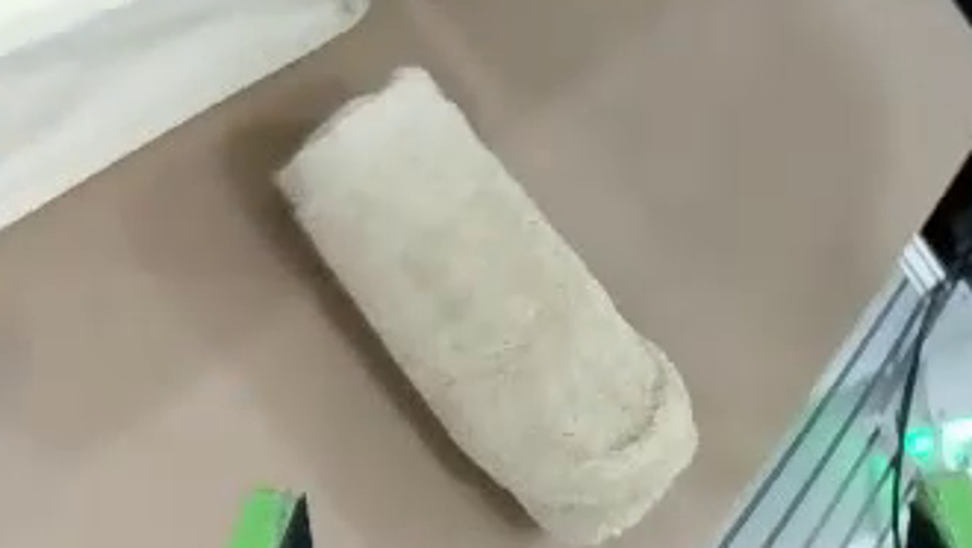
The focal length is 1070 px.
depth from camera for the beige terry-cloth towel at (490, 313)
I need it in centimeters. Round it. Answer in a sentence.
The beige terry-cloth towel at (490, 313) has a depth from the camera of 42cm.

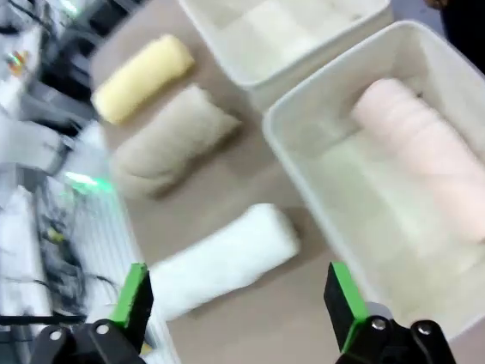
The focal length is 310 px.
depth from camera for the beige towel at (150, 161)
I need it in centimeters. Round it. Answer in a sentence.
The beige towel at (150, 161) has a depth from the camera of 46cm.

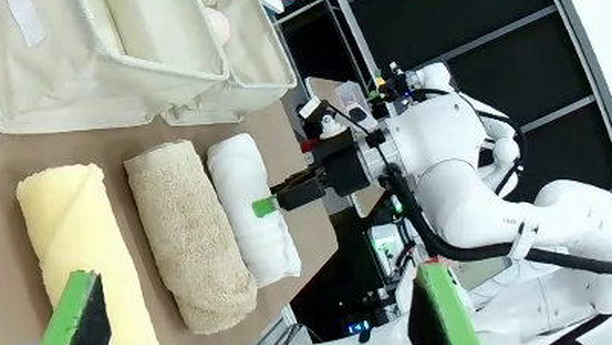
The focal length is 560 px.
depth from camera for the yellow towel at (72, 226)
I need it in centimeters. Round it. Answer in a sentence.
The yellow towel at (72, 226) has a depth from the camera of 42cm.

